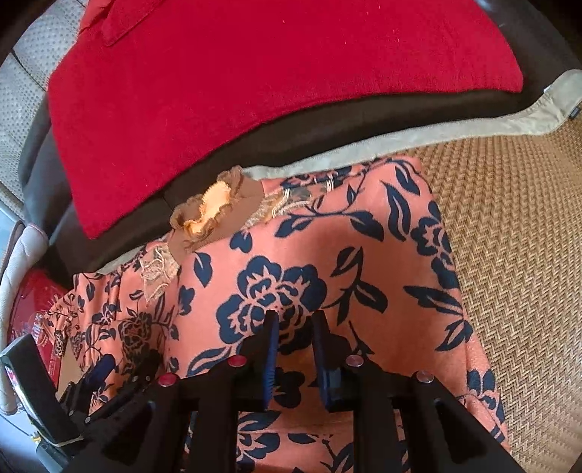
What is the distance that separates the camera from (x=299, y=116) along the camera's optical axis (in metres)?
0.24

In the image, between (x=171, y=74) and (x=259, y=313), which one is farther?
(x=171, y=74)

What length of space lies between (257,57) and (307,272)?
0.25 metres

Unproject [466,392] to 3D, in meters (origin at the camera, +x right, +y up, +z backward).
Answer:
(0.090, -0.077, -0.072)

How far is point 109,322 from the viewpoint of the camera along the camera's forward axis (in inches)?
10.26

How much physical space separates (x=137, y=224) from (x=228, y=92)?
0.28 metres

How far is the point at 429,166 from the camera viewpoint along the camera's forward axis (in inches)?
7.14

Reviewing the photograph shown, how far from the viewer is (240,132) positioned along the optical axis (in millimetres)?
260

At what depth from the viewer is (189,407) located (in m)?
0.06

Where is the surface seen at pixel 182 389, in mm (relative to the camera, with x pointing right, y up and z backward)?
(-39, -54, -63)

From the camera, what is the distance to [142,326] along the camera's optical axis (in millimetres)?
226

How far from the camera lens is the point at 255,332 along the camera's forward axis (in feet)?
0.48

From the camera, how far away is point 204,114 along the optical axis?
0.833 feet

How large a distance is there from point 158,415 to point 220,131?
0.29 meters

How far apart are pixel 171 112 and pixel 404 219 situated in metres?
0.31

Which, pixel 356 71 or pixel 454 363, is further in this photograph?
pixel 356 71

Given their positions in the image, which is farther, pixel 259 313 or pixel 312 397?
pixel 259 313
